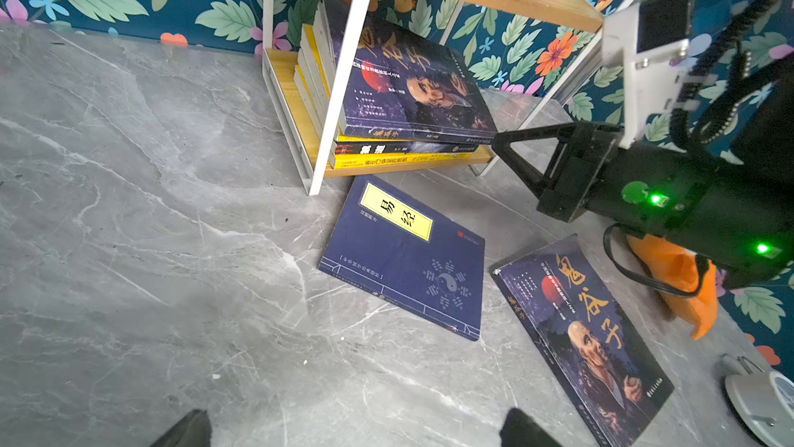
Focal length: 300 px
From the end effector fingertips to the navy book at (400, 251) it is 0.256 m.
Moving straight along its axis, the tool tip reaches the level of the dark paperback at (598, 357) after 0.202 m.
With respect to the fingers, the dark paperback at (598, 357) is located on the right.
